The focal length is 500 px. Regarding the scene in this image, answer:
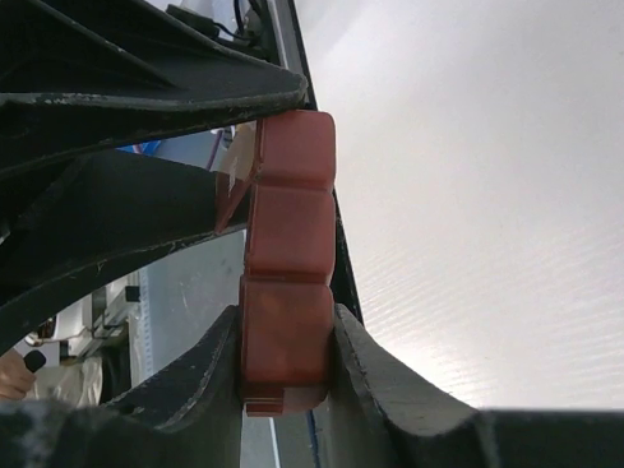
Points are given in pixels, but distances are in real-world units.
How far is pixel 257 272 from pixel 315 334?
0.068 ft

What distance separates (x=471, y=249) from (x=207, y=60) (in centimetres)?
22.8

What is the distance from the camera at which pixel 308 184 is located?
13.5 centimetres

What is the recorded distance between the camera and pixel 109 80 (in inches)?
5.10

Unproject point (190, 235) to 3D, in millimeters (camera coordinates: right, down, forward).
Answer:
(-40, 0, 163)

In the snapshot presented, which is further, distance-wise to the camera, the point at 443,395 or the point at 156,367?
the point at 156,367

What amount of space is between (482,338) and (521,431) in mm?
294

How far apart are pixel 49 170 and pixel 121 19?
2.23 inches

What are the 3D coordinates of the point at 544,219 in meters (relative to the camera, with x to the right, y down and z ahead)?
(0.131, -0.008, 0.286)

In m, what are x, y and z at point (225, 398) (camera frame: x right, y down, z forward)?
(-0.016, 0.030, 0.088)

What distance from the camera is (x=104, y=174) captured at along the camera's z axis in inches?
6.91

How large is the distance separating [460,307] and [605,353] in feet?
0.297

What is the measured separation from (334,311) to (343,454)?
0.139ft

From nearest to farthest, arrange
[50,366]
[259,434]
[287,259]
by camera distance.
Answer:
[287,259] < [259,434] < [50,366]

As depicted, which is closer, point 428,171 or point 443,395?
point 443,395

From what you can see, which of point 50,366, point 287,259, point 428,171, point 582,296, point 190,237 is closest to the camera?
point 287,259

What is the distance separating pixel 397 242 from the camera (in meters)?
0.376

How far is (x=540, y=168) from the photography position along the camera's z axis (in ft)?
0.955

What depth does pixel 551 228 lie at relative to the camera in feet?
0.923

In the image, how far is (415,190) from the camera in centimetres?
36.7

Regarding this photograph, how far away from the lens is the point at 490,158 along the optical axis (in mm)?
319

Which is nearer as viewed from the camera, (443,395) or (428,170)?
(443,395)

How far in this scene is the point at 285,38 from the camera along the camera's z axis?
0.525 m
